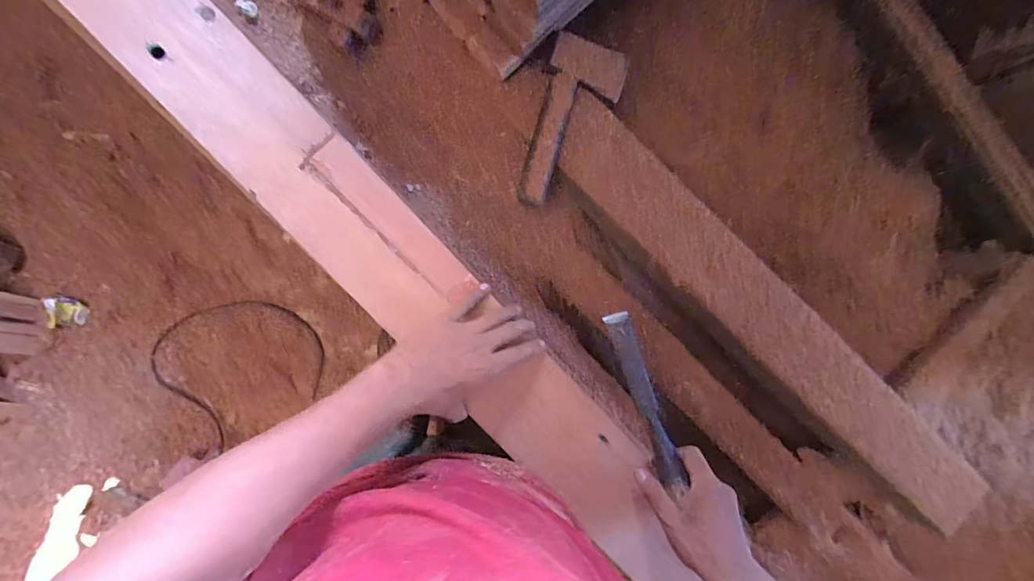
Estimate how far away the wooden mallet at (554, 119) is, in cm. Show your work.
Opposite edges: (590, 41), (536, 206)
Physical size ≈ 23.9 cm
Apparent size = √((590 - 536)² + (206 - 41)²) = 174 px
Focal length ≈ 470 px
Distance from the camera = focal length · physical size / apparent size = 470 · 23.9 / 174 = 64.6 cm
